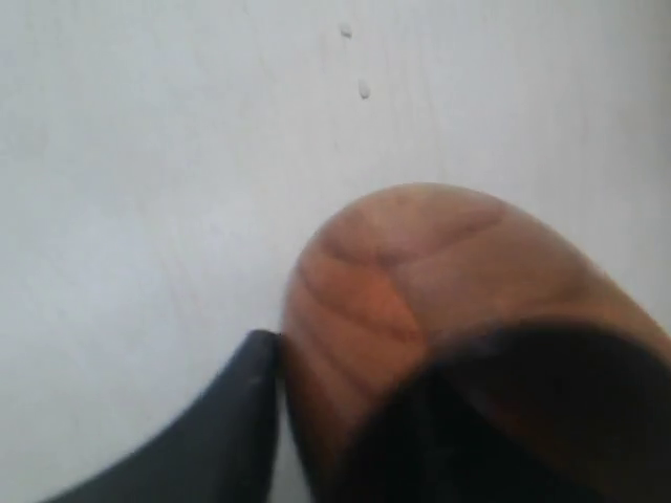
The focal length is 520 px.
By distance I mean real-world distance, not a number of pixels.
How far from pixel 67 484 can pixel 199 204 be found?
0.096 m

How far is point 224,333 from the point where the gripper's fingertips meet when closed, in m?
0.042

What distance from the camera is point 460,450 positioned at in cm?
7.2

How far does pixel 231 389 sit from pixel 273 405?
0.050 feet

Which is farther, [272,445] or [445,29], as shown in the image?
[445,29]

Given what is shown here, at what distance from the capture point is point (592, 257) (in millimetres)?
158

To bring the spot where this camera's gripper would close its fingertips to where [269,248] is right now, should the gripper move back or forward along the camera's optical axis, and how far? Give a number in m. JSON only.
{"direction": "forward", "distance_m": 0.022}

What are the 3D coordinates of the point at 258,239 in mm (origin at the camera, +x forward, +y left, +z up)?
(141, 21, -3)

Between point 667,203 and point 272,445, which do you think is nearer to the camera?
point 272,445

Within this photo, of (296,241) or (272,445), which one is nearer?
(272,445)

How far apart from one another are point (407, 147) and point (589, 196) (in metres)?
0.057

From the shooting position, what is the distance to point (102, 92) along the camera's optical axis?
0.126 meters

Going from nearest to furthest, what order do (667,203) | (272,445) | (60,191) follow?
1. (272,445)
2. (60,191)
3. (667,203)

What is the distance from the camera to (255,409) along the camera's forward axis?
8.3 centimetres

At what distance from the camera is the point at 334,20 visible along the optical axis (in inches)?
5.03

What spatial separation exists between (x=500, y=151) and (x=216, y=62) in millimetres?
79

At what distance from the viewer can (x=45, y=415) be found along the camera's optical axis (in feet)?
0.487

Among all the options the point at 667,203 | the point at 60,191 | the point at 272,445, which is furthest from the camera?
the point at 667,203

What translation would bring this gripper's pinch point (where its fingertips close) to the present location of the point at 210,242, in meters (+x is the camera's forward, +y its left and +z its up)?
(0.020, 0.033, 0.028)

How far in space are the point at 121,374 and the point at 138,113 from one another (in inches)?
2.89

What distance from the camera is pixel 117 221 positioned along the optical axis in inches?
5.32

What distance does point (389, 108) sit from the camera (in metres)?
0.136

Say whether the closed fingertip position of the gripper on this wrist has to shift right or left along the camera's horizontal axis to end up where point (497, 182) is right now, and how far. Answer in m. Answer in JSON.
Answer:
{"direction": "right", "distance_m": 0.046}

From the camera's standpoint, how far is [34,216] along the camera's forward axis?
5.20 inches

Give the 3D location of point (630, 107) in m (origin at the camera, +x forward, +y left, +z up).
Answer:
(0.144, -0.082, 0.034)

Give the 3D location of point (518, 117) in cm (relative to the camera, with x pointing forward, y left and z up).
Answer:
(14.1, -5.0, 3.0)
